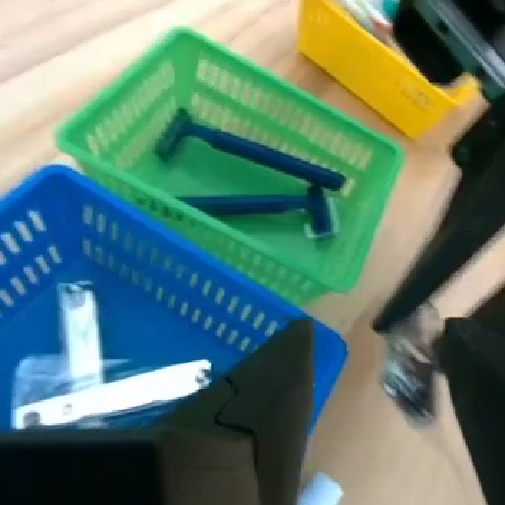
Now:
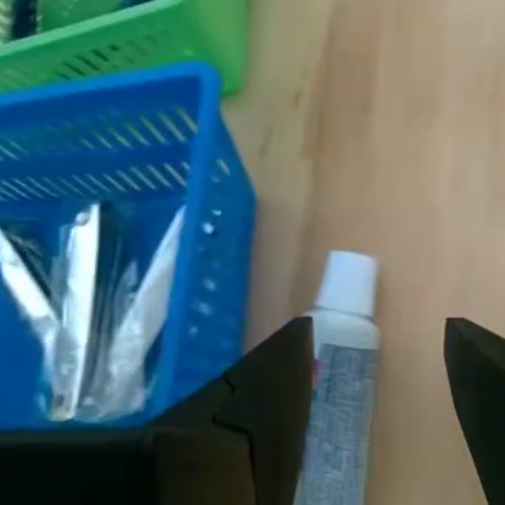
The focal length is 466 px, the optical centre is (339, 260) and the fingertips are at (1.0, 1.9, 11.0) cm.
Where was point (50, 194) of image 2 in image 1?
[118, 274]
